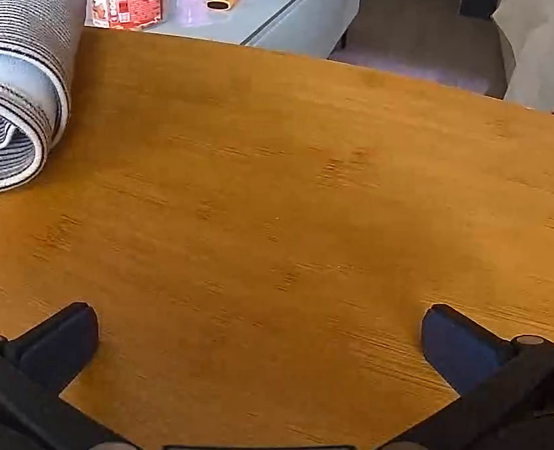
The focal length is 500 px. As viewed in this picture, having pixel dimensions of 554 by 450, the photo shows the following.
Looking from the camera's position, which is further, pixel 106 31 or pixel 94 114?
pixel 106 31

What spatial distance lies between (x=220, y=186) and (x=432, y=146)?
0.108m

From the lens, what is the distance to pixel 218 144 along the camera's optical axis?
23.3 centimetres

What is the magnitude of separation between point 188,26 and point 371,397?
2.081 feet

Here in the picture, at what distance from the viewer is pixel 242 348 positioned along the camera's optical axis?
15.2 centimetres

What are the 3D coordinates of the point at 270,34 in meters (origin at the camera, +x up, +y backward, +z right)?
(0.288, -0.717, -0.009)

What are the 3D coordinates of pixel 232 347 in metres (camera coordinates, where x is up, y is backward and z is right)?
(-0.039, -0.152, -0.014)

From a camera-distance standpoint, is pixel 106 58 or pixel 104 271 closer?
pixel 104 271

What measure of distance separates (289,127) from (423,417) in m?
0.159

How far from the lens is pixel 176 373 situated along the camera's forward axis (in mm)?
144

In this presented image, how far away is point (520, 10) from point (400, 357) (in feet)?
3.819

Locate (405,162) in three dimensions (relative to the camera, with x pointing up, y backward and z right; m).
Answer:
(0.029, -0.227, 0.060)

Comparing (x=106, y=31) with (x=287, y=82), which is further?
(x=106, y=31)

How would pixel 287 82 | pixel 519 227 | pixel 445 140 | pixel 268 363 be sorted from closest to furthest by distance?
1. pixel 268 363
2. pixel 519 227
3. pixel 445 140
4. pixel 287 82

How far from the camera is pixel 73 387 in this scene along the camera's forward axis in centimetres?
13.7

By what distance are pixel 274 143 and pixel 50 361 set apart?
160 millimetres

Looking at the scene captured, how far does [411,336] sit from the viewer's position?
0.512 ft

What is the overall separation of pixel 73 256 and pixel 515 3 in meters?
1.273

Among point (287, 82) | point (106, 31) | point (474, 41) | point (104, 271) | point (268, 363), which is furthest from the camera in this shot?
point (474, 41)

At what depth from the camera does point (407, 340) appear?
155 millimetres

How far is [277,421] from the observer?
0.134m

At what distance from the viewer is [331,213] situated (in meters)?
0.200

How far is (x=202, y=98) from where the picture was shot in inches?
10.53
